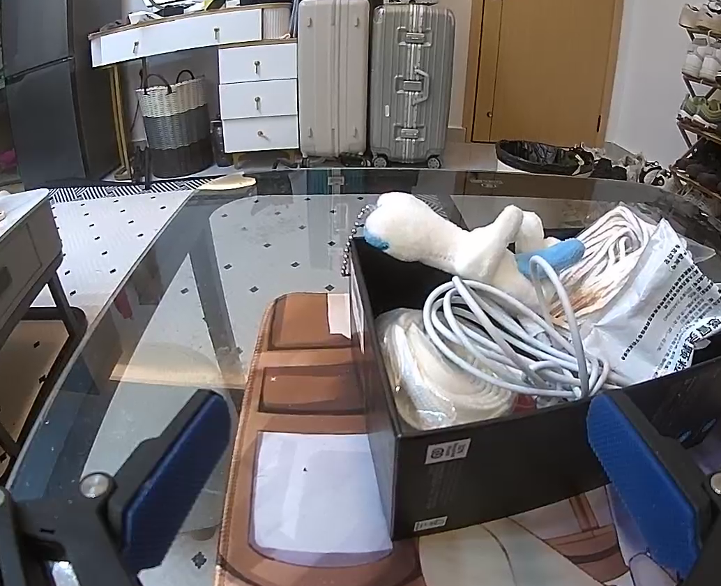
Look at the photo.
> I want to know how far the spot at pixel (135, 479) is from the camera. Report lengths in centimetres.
7.3 centimetres.
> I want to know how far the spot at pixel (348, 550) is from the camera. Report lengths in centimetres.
14.6 centimetres.
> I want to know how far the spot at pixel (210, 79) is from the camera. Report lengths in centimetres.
175.7 centimetres.
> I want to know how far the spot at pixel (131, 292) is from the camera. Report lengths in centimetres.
29.9 centimetres.
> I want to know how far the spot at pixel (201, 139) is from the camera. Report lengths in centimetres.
180.6 centimetres.
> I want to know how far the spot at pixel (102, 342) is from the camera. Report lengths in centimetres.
25.0 centimetres.
